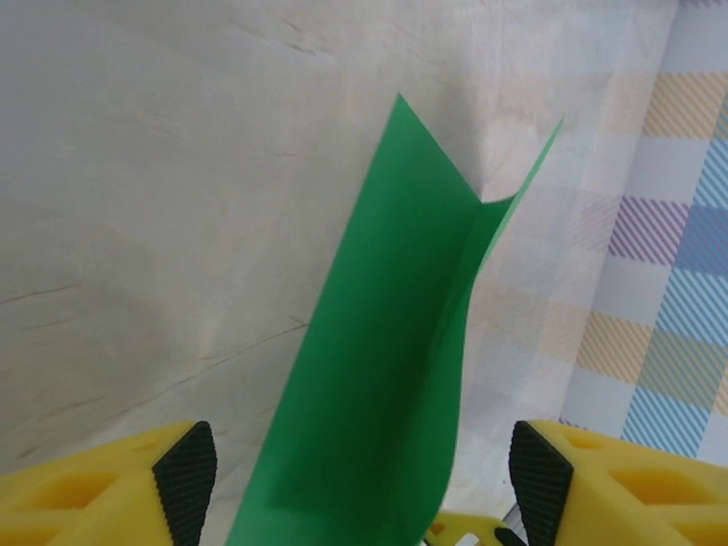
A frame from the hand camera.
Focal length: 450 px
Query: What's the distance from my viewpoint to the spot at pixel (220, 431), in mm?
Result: 127 millimetres
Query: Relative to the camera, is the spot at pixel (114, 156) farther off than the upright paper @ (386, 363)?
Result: no
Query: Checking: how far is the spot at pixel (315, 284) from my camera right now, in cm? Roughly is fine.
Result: 14 centimetres
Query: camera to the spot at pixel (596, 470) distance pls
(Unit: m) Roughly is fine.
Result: 0.07 metres
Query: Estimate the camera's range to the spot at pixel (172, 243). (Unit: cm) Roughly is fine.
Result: 10 centimetres
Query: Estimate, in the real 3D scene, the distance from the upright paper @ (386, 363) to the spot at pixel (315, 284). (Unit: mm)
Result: 65 millimetres
